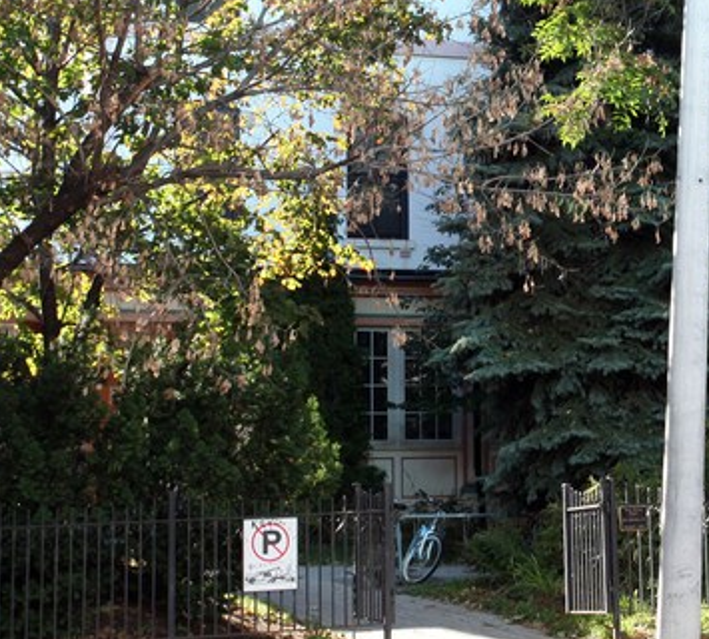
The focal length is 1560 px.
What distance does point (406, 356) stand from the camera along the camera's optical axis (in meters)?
27.8

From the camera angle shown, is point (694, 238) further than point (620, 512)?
No

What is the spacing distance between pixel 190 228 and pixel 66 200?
269 cm

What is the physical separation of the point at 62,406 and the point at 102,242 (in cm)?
216

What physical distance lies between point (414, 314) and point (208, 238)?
40.7ft

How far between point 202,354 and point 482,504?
10.0 meters

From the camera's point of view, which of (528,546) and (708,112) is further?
(528,546)

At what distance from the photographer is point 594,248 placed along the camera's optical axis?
20004 millimetres

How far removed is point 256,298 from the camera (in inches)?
481

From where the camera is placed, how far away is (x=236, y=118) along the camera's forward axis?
12763mm

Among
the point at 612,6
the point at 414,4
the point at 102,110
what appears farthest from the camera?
the point at 612,6

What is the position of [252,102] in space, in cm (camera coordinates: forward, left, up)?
(1464, 95, 204)

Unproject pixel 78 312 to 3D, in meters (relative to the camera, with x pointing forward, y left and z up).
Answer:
(15.67, 2.71, 0.08)

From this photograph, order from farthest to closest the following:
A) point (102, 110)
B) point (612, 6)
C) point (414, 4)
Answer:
point (612, 6) → point (414, 4) → point (102, 110)

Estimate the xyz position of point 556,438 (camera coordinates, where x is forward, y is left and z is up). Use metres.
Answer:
(19.40, -2.51, -1.48)

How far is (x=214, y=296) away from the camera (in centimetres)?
1441

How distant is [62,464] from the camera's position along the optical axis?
1377 centimetres

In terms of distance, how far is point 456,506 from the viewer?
24.2 meters

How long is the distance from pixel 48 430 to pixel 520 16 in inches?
376

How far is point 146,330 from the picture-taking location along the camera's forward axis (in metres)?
13.3

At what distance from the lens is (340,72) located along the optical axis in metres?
12.3

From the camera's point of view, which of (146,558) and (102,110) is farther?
(146,558)

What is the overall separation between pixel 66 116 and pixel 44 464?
3180mm
